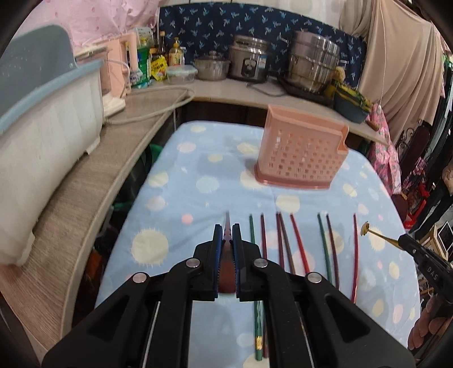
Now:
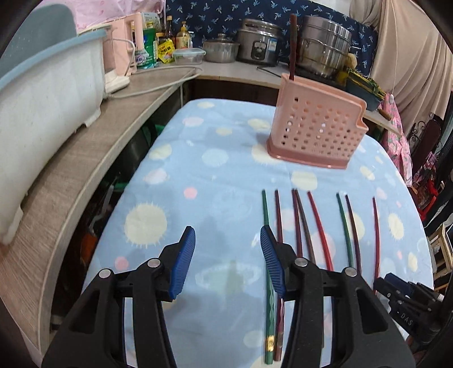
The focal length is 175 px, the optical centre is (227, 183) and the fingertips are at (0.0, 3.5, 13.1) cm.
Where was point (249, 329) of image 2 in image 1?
[241, 331]
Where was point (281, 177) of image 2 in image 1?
[266, 201]
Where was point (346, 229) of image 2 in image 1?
[325, 246]
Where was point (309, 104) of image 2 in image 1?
[292, 136]
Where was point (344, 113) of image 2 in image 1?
[325, 141]
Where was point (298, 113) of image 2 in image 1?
[282, 144]
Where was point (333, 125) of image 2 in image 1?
[315, 153]
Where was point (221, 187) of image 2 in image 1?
[214, 213]
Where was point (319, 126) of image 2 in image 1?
[301, 154]
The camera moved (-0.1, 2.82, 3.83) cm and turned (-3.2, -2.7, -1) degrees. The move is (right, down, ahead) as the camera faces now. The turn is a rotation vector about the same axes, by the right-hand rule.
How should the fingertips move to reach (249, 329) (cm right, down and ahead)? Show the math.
Match in image 1: (241, 331)
Lens distortion: too large to triangulate
Depth ≈ 13.7 cm
Right of the camera ≈ 2.4 cm
Down from the camera ≈ 15.5 cm
From the fingertips = (right, down, depth) − fingertips = (2.4, 15.5, 13.7) − (0.0, 3.5, 13.1) = (2.4, 12.0, 0.6) cm
Would closing now pinch that exact spot? no
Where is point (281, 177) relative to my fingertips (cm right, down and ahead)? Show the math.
Match in image 1: (266, 201)
Lens distortion: too large to triangulate
Depth ≈ 28.0 cm
Right of the camera ≈ 9.0 cm
Down from the camera ≈ -1.1 cm
From the fingertips = (right, down, depth) − fingertips = (9.0, -1.1, 28.0) − (0.0, 3.5, 13.1) = (9.0, -4.6, 14.9) cm
Would closing now pinch that exact spot? no
